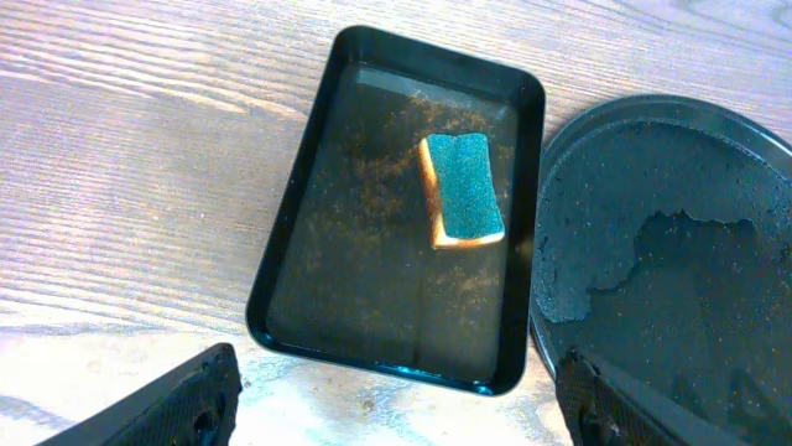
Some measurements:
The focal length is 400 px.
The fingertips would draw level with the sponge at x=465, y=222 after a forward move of 8.0 inches.
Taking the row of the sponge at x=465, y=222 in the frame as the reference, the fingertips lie below it.
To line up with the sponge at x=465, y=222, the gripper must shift right.
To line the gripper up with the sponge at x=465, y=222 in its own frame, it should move 2.0 inches to the right and 2.4 inches down.
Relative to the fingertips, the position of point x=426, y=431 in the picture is lower.
